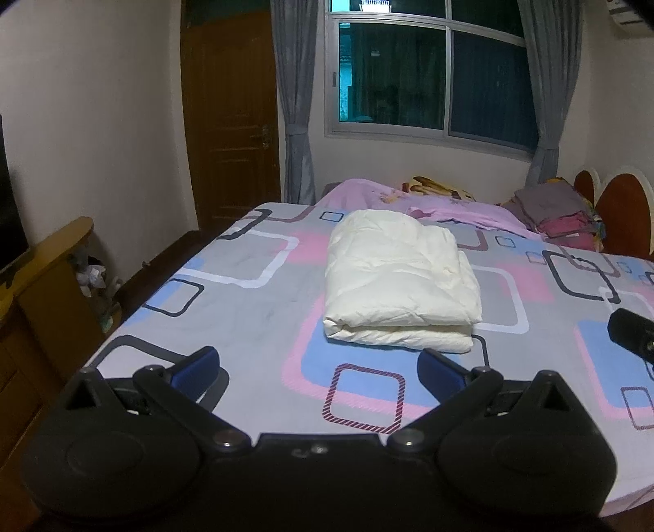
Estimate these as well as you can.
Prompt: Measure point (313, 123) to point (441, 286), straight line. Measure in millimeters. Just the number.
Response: 1949

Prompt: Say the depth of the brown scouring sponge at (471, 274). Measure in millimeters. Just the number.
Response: no brown scouring sponge in this image

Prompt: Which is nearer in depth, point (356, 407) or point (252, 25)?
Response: point (356, 407)

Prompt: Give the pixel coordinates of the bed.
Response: (253, 310)

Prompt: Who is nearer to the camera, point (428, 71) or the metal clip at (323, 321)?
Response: metal clip not visible

